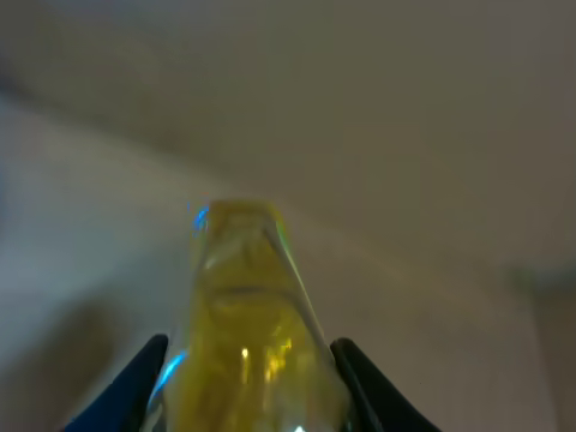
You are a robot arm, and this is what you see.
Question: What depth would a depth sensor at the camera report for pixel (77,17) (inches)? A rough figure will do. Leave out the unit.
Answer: 10

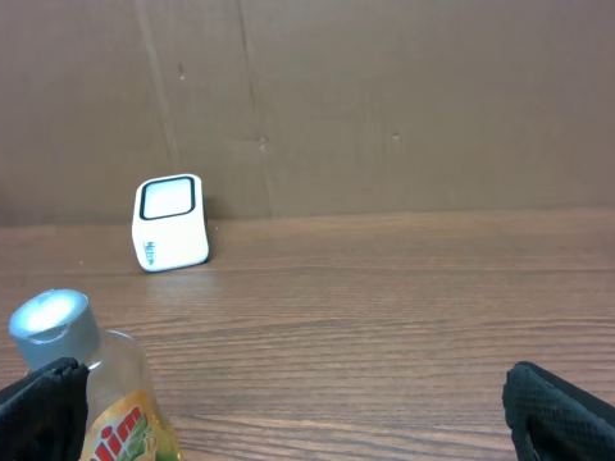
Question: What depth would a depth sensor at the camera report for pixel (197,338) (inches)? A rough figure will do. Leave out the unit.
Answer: 16

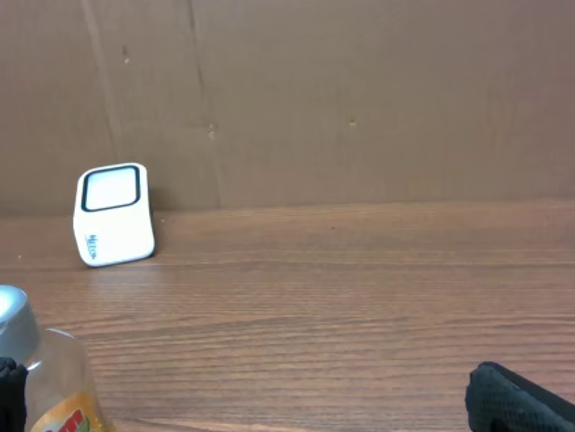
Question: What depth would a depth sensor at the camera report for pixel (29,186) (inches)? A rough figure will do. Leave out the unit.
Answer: 27

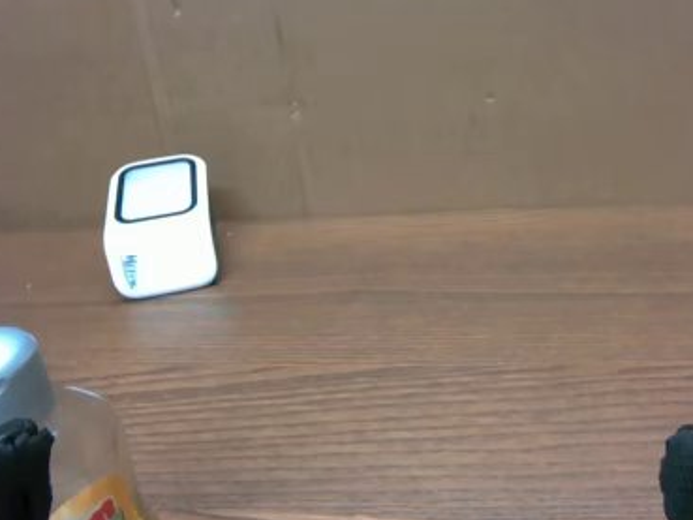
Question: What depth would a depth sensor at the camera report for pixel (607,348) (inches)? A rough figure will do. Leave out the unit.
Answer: 16

